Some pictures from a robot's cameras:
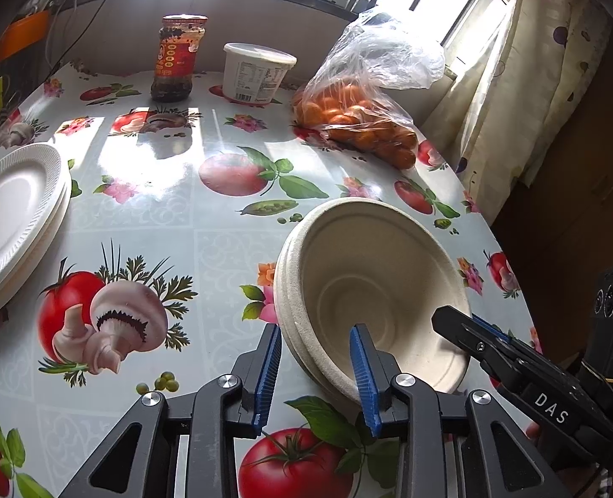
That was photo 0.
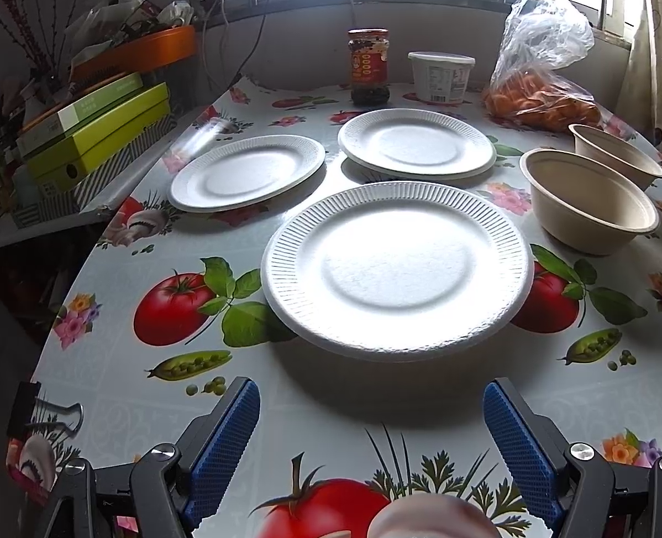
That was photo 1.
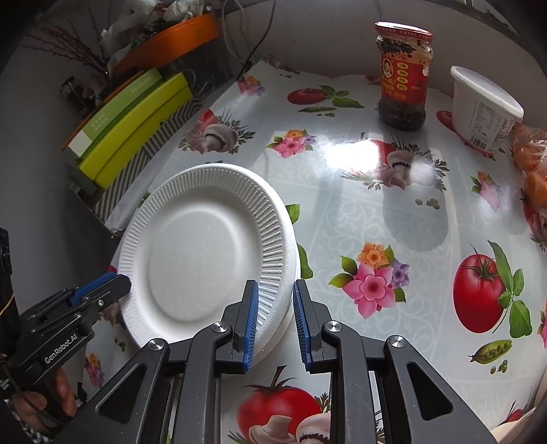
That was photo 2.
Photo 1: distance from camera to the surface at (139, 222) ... 32.0 cm
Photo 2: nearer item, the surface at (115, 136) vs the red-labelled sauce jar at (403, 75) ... The red-labelled sauce jar at (403, 75)
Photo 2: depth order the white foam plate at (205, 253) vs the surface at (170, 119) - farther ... The surface at (170, 119)
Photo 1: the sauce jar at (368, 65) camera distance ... 48.2 cm
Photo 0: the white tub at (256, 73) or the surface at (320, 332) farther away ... The white tub at (256, 73)
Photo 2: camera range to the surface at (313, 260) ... 16.2 cm
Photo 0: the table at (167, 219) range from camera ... 18.2 cm
